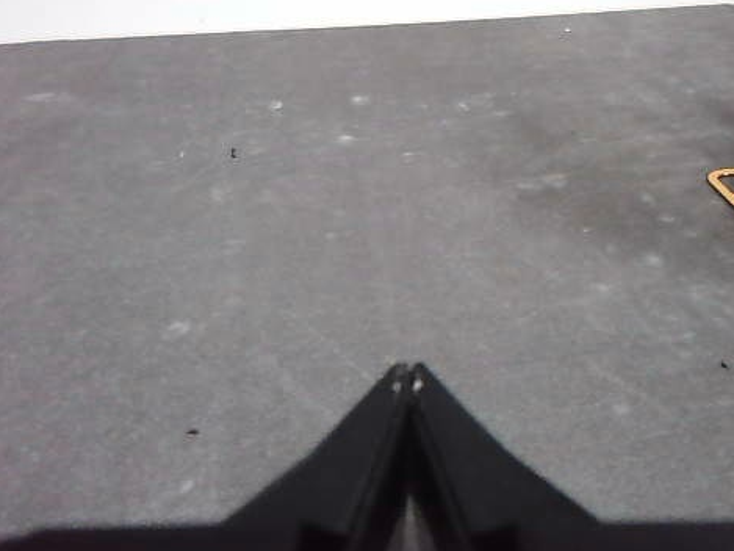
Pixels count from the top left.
Say whether the surface at (293, 482) is located less than 71 mm from the camera that shot this.
no
Of the surface at (687, 52) and the surface at (402, 388), which has the smaller depth?
The nearer one is the surface at (402, 388).
Taking depth into account, what's the distance between the surface at (255, 385) and the surface at (687, 52)?
Around 505 mm, point to point.
